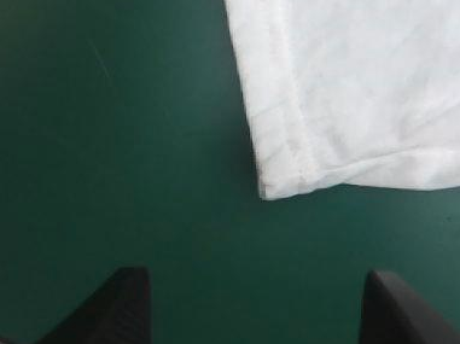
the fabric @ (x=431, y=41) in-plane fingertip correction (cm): right 6, up 4
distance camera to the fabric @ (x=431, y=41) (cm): 19
